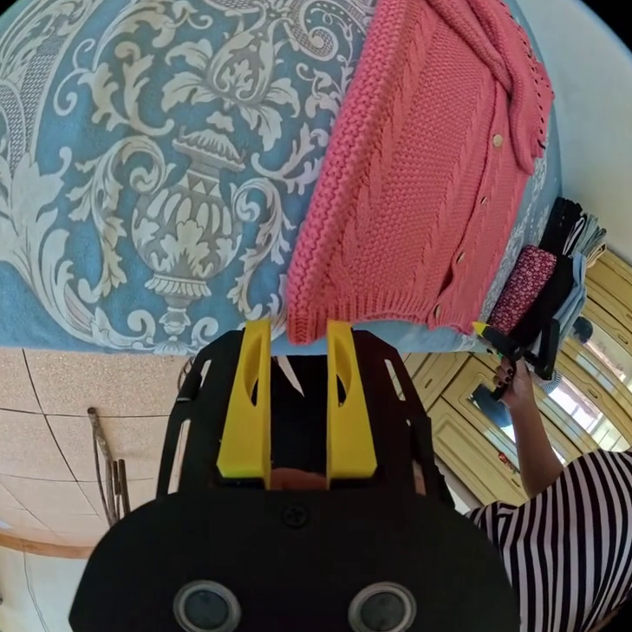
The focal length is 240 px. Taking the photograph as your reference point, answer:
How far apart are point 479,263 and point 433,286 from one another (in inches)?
6.81

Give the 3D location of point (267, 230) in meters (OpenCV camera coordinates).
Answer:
(-0.034, -0.062, 0.167)

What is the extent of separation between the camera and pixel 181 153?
0.11 metres

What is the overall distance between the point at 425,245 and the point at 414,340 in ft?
0.59

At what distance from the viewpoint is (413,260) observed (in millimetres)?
268

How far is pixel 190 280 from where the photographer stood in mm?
149

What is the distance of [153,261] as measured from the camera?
5.05 inches

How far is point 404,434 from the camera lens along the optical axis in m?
0.07

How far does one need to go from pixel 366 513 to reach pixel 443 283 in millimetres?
353

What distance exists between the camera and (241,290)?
176mm

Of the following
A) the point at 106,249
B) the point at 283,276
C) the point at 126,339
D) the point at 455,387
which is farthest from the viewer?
the point at 455,387

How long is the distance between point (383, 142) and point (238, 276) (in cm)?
15.6

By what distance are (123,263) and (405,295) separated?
0.28m

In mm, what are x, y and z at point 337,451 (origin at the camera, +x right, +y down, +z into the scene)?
(7, 40, 65)

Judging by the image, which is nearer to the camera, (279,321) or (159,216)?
(159,216)

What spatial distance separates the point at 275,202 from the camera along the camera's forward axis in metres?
0.16

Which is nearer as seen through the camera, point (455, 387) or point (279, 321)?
point (279, 321)

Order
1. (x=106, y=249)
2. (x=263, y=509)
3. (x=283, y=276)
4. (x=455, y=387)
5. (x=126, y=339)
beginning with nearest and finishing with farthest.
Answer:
(x=263, y=509)
(x=106, y=249)
(x=126, y=339)
(x=283, y=276)
(x=455, y=387)

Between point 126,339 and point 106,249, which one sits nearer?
point 106,249

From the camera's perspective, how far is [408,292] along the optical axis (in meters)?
0.29

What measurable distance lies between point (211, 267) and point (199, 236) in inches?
0.92

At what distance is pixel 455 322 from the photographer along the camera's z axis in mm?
439

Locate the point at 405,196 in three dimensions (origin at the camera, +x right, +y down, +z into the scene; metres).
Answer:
(0.088, -0.116, 0.213)
